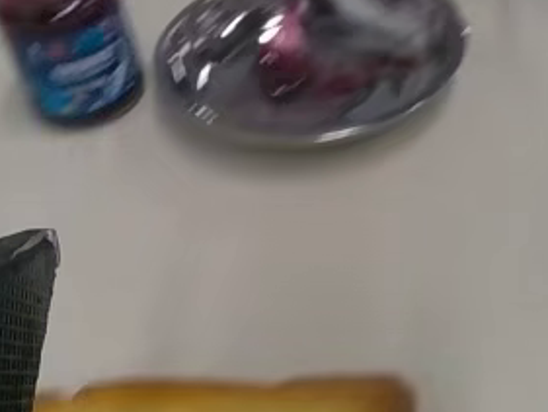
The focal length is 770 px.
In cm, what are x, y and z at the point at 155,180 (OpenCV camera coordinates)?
(-5.0, -1.1, 32.8)

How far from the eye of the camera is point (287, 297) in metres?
0.28

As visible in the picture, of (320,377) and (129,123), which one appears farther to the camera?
(129,123)

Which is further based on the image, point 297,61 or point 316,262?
point 297,61

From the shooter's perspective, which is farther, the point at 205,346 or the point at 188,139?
the point at 188,139

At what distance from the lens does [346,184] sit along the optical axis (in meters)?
0.31

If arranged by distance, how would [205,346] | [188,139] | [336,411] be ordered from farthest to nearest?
[188,139] > [205,346] > [336,411]

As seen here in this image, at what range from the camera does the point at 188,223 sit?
0.31 metres

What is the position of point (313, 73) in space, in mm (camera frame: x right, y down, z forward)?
(18, -60, 352)

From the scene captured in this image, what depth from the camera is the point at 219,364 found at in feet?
0.85

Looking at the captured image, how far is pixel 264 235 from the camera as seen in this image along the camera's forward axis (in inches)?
11.71

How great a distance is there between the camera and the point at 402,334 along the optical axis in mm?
258

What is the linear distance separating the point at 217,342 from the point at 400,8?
0.18m

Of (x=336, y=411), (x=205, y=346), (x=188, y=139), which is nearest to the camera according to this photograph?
(x=336, y=411)

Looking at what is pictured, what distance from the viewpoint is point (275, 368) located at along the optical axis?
10.05 inches

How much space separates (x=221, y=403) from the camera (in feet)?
0.73

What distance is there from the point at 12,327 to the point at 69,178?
26.0cm

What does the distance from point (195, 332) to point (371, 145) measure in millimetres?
112

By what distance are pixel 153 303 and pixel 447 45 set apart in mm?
166

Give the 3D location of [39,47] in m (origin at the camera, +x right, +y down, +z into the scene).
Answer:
(-0.097, -0.065, 0.317)

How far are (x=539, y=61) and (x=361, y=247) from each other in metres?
0.14

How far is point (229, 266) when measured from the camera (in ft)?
0.95

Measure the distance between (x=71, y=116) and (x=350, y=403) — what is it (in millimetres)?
194
